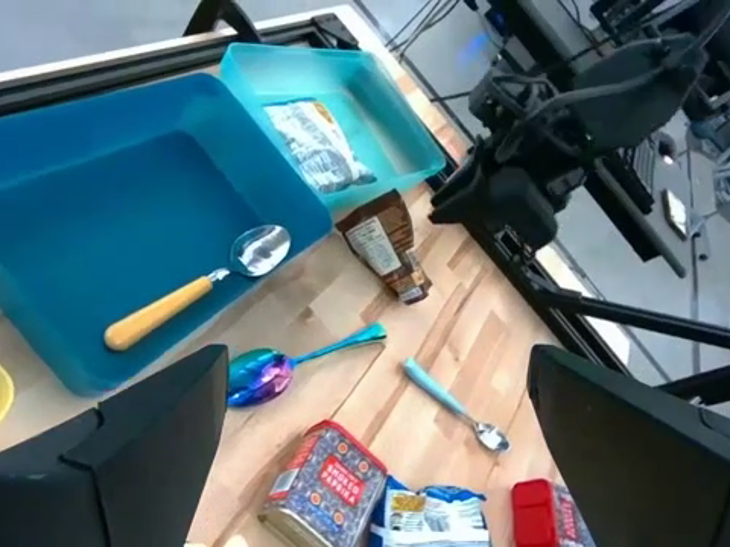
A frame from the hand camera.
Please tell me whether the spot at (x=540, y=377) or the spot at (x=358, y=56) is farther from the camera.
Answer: The spot at (x=358, y=56).
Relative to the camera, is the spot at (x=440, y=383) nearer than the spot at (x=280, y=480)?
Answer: No.
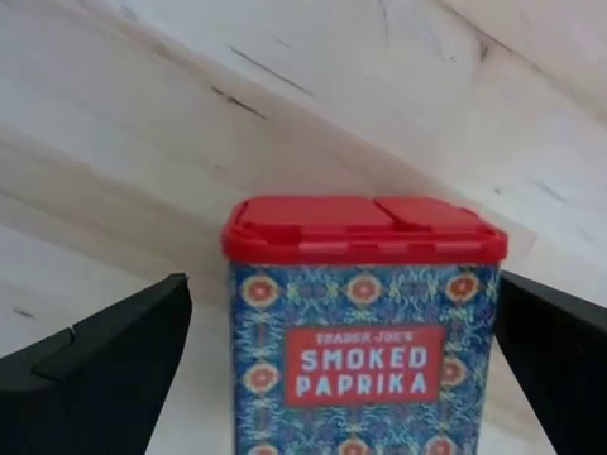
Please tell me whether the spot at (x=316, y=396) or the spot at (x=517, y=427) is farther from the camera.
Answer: The spot at (x=517, y=427).
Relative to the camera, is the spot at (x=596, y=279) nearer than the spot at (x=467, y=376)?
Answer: No.
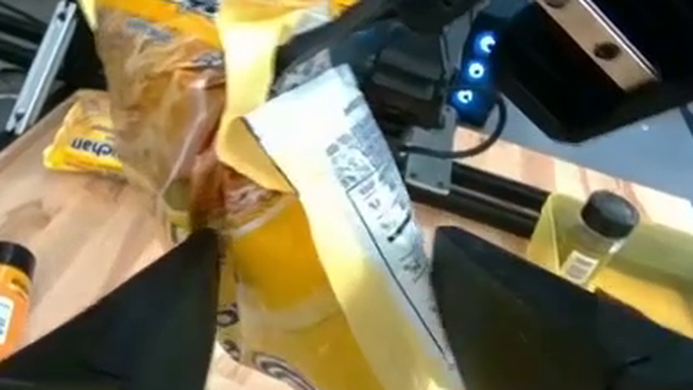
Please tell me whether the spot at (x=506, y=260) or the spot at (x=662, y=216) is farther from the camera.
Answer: The spot at (x=662, y=216).
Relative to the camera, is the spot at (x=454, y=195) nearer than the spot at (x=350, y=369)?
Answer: No.
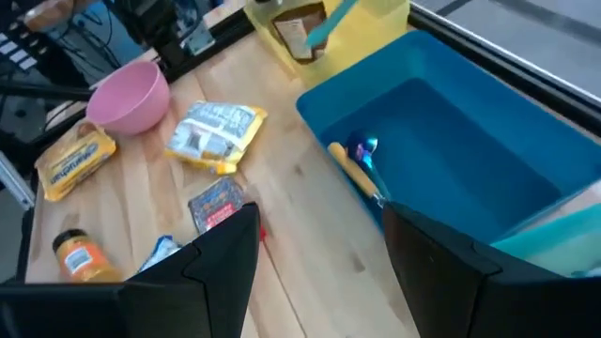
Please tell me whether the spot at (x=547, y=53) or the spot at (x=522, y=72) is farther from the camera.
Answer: The spot at (x=547, y=53).
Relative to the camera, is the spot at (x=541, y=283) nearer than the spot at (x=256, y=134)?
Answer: Yes.
